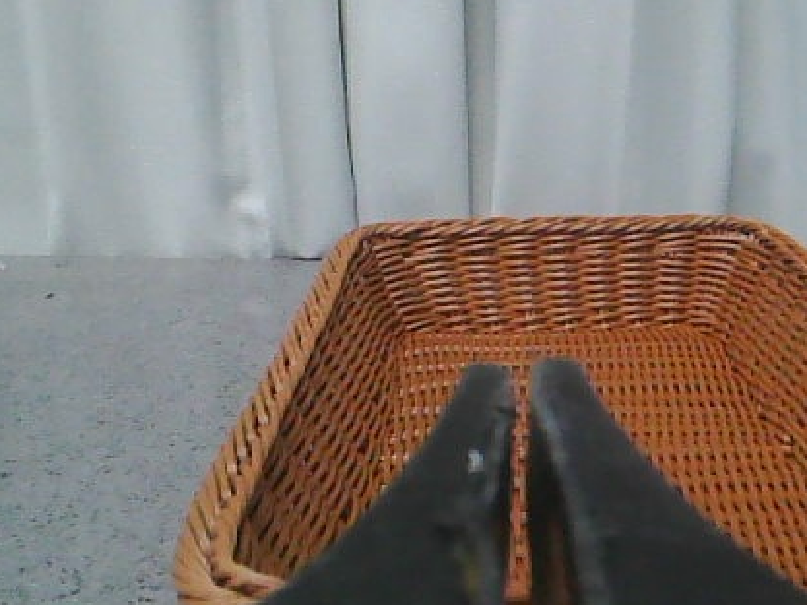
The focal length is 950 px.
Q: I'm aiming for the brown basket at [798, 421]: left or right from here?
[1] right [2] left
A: [1]
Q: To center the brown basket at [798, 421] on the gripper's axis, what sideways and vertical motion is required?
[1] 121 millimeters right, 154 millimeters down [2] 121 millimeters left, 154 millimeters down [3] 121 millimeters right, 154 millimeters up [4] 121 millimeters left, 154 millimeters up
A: [1]
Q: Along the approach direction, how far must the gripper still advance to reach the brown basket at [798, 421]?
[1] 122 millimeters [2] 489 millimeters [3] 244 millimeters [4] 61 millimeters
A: [3]
